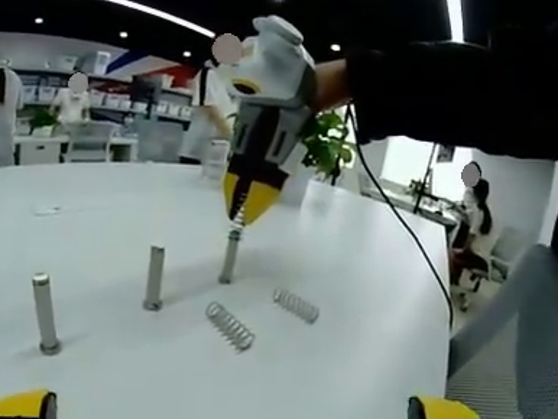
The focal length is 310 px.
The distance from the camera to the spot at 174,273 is 31.5 cm.
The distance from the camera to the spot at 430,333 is 31.5 cm.
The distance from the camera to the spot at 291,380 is 19.5 cm.
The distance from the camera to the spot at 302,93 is 27.4 cm.
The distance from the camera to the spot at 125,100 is 440.9 cm.
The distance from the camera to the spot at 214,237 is 46.6 cm.
